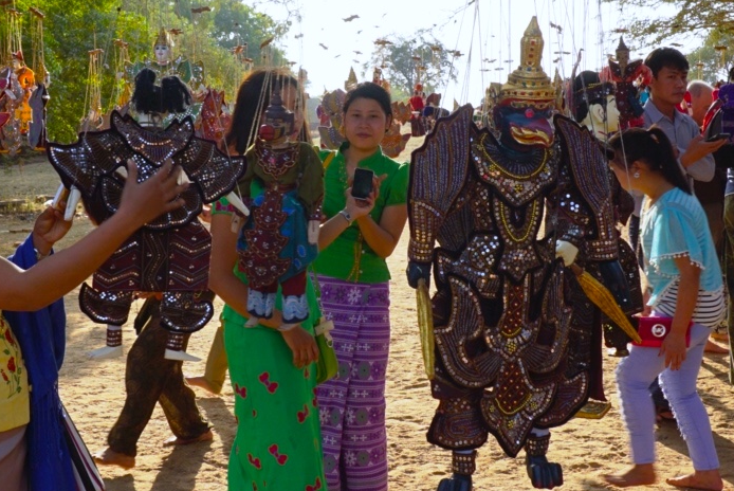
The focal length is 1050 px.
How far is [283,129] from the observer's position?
3.74 m

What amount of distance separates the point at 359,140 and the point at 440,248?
2.53ft

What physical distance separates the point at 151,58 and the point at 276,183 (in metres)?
1.01

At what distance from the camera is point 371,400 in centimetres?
456

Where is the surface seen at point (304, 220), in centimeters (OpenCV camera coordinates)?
(-22, -9, 371)

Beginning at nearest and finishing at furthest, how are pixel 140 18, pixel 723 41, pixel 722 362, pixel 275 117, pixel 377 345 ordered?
1. pixel 275 117
2. pixel 377 345
3. pixel 140 18
4. pixel 722 362
5. pixel 723 41

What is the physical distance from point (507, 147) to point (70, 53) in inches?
515

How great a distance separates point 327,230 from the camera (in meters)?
4.14

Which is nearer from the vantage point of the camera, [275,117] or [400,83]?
[275,117]

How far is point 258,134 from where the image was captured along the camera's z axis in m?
3.74

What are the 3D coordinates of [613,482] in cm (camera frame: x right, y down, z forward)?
(121, 115, 525)

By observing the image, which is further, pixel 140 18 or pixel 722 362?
pixel 722 362

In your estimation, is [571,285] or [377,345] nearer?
[571,285]

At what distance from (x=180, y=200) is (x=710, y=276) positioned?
3184 mm

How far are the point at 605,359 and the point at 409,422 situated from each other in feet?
5.37

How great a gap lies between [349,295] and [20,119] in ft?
10.6

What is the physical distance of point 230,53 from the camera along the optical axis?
6.69 metres

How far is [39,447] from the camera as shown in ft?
9.05

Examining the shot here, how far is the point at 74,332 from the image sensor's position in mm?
9771

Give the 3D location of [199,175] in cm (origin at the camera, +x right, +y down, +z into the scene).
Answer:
(-62, -26, 388)

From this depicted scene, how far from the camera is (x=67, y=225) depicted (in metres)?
3.22

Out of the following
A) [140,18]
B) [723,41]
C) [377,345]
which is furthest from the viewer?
[723,41]

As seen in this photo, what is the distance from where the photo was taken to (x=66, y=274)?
7.96 feet
